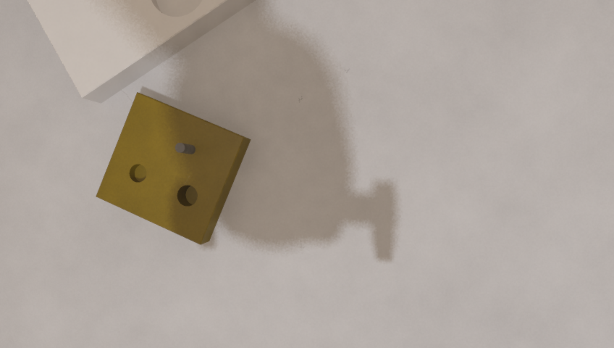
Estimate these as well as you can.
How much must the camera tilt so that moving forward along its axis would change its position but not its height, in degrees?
83
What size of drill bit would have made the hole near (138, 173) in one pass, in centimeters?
1.0
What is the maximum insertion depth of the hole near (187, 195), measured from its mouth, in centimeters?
1.2
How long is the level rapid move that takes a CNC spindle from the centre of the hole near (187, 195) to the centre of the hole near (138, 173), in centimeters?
3.1
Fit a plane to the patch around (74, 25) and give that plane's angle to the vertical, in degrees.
90
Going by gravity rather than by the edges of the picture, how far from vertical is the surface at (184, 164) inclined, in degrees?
90
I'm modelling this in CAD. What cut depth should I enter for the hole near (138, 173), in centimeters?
0.5
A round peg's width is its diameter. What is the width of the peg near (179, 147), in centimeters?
0.5
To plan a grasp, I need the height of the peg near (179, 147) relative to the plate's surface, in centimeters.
1.4
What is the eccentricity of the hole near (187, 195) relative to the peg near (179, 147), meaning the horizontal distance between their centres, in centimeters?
2.5
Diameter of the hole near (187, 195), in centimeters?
1.2
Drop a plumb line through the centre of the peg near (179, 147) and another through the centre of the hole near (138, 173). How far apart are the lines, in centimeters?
3.3
